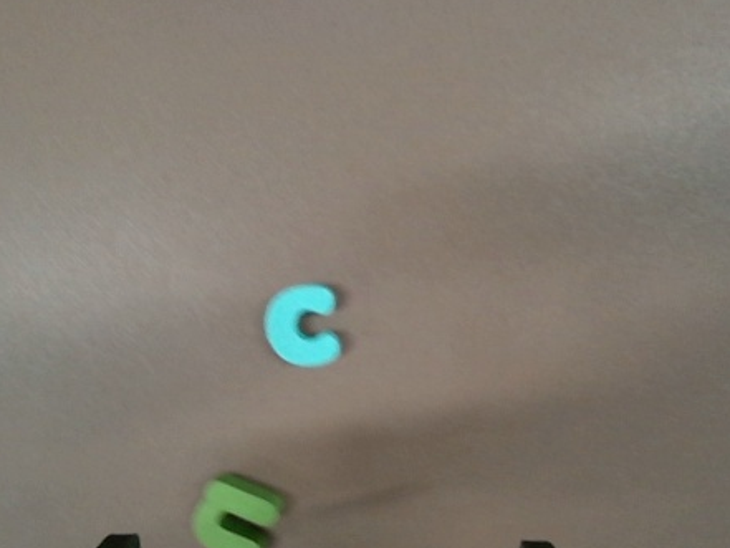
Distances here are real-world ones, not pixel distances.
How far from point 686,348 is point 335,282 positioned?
11.2 centimetres

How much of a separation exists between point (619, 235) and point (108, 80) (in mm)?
164

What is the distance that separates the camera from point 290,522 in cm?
20.7

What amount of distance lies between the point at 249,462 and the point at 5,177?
0.119 m

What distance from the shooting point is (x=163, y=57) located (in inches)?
7.91

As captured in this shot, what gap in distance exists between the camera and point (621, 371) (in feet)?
0.653

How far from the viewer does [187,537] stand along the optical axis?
20.9cm

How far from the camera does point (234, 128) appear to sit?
0.201m

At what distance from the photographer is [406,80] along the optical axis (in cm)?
19.8

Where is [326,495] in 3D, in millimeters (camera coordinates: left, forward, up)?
(13, 206, -73)

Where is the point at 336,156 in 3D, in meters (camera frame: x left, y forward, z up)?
(0.009, 0.200, 0.036)

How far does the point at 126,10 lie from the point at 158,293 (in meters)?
0.086

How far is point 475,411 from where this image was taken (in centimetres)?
20.2

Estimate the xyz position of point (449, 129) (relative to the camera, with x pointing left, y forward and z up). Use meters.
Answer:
(-0.026, 0.198, 0.043)

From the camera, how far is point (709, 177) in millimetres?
195

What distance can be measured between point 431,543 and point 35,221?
0.541 feet

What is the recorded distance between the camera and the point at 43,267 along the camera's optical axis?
20.6cm

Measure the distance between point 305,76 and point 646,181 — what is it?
108 mm
